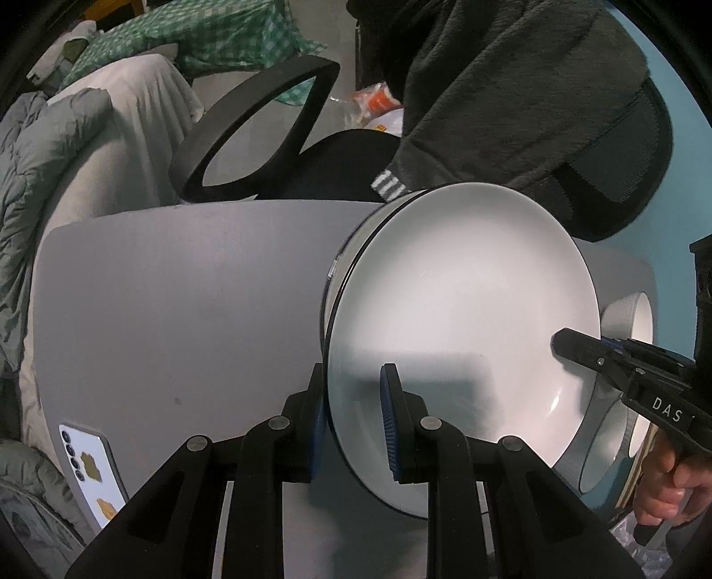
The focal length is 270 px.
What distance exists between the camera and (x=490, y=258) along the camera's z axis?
127 millimetres

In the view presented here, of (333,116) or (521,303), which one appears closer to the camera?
(521,303)

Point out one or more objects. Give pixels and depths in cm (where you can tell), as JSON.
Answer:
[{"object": "grey tabletop", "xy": [177, 290], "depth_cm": 15.3}, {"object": "white phone", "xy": [90, 468]}, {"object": "white bowl", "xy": [632, 320]}]

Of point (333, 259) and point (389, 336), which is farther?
point (333, 259)

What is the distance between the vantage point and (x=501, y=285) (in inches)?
5.21

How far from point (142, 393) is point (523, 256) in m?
0.260

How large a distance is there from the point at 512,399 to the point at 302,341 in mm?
134

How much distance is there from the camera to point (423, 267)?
119mm

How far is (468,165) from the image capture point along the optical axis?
1.201 feet

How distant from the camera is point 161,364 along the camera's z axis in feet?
0.482

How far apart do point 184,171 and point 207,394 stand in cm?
22.0

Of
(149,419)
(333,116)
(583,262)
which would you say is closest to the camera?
(583,262)

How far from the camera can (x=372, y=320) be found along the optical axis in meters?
0.116

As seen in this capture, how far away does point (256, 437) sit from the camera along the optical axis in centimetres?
6.9

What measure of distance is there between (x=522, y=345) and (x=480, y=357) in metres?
0.031

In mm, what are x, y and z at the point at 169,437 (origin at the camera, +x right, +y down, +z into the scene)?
(-132, 98, 143)

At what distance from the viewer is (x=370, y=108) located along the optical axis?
74.8 centimetres

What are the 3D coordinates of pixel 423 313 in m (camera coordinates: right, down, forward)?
(0.032, 0.006, 0.124)
